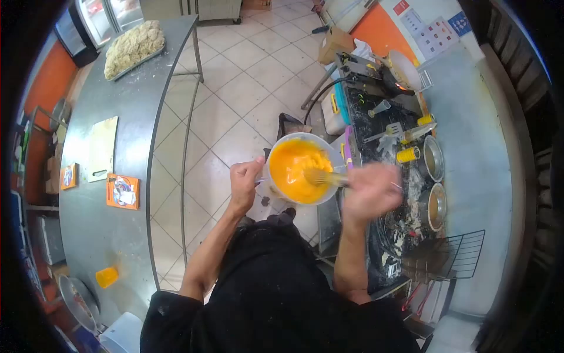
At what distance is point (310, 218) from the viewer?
59.22 inches

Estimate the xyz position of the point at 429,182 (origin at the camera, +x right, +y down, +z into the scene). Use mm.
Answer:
(965, 32, 956)

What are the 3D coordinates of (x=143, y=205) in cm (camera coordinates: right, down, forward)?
(-57.2, 11.2, 54.0)

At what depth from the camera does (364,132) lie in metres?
0.857

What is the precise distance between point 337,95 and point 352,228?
45.73 inches

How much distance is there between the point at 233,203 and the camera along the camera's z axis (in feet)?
1.130

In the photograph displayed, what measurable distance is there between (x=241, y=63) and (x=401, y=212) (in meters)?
1.831

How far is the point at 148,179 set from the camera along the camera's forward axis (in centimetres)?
58.7

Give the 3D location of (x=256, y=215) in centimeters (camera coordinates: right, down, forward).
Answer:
(-27.6, 32.2, 150.1)

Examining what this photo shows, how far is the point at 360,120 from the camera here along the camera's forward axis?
86.3cm

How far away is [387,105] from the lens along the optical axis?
77.4 cm

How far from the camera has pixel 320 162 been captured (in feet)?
1.365

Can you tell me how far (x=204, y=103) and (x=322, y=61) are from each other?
4.754 feet

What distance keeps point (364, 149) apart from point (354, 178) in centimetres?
63.9

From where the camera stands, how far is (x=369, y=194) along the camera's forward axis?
24.0cm

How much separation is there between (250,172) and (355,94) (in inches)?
33.35

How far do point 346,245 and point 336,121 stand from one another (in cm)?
118.1

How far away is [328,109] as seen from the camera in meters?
1.387
